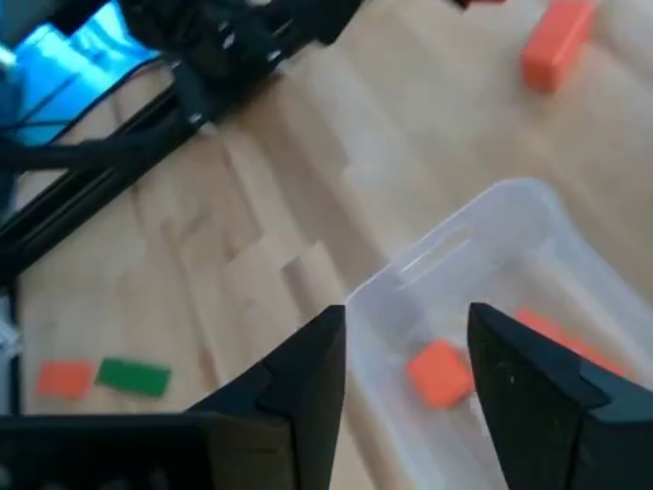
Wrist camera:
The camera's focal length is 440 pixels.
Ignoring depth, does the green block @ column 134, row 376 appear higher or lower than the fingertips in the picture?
The green block @ column 134, row 376 is lower in the picture.
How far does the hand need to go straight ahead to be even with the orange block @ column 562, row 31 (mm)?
Around 268 millimetres forward.
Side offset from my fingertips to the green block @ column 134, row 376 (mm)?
Around 222 millimetres to the left.
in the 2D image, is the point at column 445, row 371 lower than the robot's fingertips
Yes.
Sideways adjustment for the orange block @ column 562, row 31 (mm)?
Roughly 133 millimetres to the right for the orange block @ column 562, row 31.
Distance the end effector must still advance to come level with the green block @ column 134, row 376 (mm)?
The green block @ column 134, row 376 is 231 millimetres ahead.
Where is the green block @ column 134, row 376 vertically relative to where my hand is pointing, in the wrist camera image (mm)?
You need 191 millimetres down.
